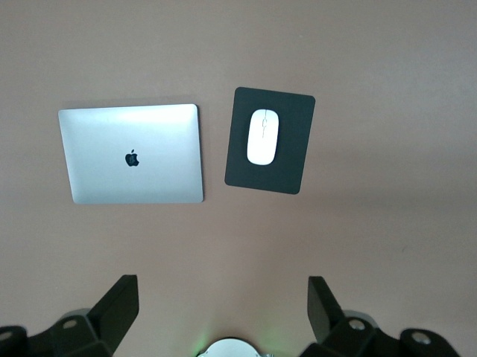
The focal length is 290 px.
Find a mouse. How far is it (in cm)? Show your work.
Pixel: (264, 122)
Opposite edges: (259, 165), (266, 109)
Apparent size = sqrt((266 - 259)^2 + (165 - 109)^2) = 56 px
Physical size ≈ 11.4 cm
Distance = focal length * physical size / apparent size = 290 * 11.4 / 56 = 59.0 cm
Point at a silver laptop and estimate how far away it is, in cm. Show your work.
Pixel: (130, 154)
Opposite edges: (65, 158), (200, 153)
Apparent size = sqrt((200 - 65)^2 + (158 - 153)^2) = 135 px
Physical size ≈ 30.6 cm
Distance = focal length * physical size / apparent size = 290 * 30.6 / 135 = 65.7 cm
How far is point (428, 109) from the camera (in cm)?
57.5
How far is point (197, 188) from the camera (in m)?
0.633
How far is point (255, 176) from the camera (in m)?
0.626
